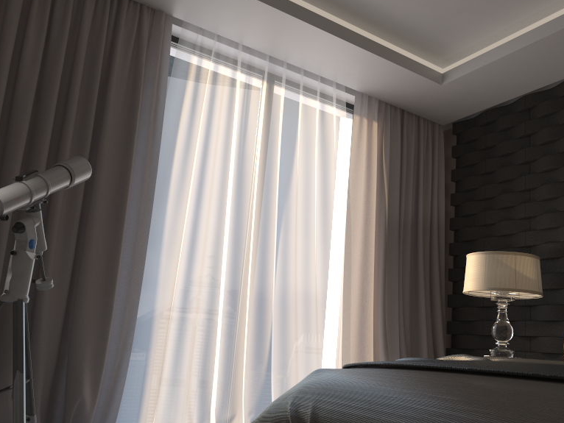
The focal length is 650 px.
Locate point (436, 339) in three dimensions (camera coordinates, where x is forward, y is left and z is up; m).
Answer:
(4.79, -1.16, -0.96)

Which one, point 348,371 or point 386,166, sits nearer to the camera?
point 348,371

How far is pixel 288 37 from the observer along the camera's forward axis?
4.02 meters

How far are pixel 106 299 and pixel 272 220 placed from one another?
120 centimetres

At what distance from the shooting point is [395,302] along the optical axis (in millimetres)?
4636

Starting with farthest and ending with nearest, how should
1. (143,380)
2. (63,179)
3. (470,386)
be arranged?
(143,380)
(63,179)
(470,386)

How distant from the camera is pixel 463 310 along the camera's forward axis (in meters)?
4.70

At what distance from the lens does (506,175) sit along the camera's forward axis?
4507 mm

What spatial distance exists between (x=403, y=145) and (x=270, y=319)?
1.79 metres

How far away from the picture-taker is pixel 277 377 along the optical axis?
13.7 ft

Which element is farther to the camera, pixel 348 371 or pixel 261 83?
pixel 261 83

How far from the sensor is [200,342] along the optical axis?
3.86m

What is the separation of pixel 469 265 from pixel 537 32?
146cm

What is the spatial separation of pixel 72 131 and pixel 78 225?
19.1 inches

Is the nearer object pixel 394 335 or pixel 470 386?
pixel 470 386

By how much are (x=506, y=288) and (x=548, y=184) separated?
3.29 ft

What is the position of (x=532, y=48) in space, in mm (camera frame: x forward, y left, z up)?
(3789, -1533, 996)

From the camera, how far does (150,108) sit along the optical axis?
375 centimetres

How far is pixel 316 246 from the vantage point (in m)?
4.46

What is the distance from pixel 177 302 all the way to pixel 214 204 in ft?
2.01

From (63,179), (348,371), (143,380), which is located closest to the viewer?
(348,371)

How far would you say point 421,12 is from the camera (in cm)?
387

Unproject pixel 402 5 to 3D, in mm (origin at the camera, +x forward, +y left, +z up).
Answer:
(3825, -728, 1251)
